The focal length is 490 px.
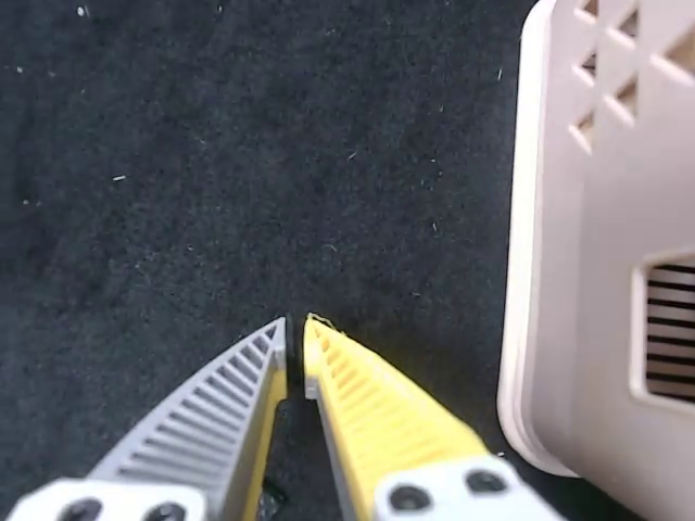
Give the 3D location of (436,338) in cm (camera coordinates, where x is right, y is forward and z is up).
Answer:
(3.0, 14.8, -2.5)

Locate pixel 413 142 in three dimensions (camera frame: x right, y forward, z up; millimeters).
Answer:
(24, 152, 34)

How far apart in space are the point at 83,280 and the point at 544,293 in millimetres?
137

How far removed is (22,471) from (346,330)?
0.11m

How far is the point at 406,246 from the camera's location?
150 millimetres

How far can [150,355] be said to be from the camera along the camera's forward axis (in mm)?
150

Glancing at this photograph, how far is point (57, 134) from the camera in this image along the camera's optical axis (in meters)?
0.15

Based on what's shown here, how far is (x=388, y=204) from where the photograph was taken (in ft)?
0.50

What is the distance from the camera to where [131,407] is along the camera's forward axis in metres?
0.15

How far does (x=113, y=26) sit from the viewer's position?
0.16m

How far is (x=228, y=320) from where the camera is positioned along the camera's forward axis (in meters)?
0.15

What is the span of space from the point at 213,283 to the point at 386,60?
87mm

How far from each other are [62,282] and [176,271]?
0.04 metres

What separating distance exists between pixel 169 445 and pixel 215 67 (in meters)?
0.12

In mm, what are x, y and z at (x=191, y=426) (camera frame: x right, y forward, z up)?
(-26, 91, -32)

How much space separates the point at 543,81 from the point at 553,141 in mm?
21

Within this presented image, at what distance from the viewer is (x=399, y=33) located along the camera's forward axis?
0.15m

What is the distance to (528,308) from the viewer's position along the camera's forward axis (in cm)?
14.5
